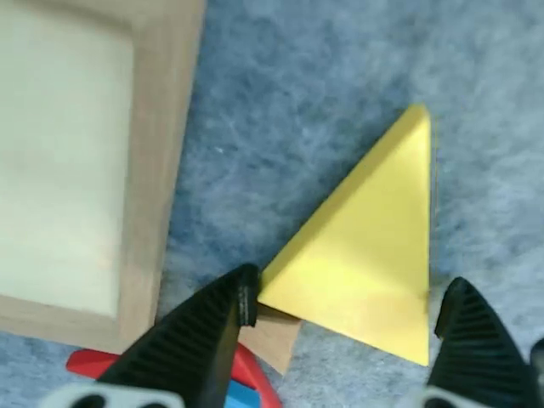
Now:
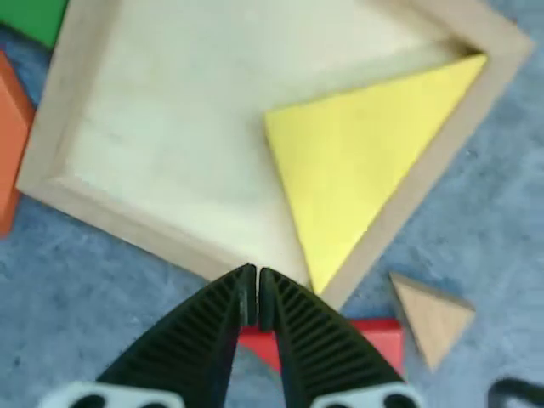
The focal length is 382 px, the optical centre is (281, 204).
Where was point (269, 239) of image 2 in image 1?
[48, 283]
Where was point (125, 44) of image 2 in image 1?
out of view
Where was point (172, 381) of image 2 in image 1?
on the gripper
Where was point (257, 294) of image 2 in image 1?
on the gripper
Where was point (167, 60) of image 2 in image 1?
out of view
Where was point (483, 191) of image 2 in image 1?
[267, 193]
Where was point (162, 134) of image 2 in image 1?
out of view
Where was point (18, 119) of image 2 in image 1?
out of view
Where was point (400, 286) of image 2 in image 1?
hidden
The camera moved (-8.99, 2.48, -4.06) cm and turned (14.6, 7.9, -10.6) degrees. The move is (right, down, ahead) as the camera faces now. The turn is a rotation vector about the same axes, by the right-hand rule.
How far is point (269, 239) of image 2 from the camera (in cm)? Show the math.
In image 1: (48, 283)
Lens distortion: small
Without the rotation = (48, 283) rotated by (-14.6, -7.9, 10.6) degrees = (-78, 347)
Parallax in x = -78 - 269 = -347 px
Pixels from centre = -78 - 281 = -359 px
Depth = (focal length * move right - pixels from centre * move ahead) / parallax = (382 * (-8.99) - (-359) * (-4.06)) / (-347) = (-3434.18 - 1457.54) / (-347) = -4891.72 / (-347) = 14.1 cm
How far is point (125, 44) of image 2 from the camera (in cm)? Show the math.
In image 1: out of view, so can't triangulate
Depth ~ 11.8 cm
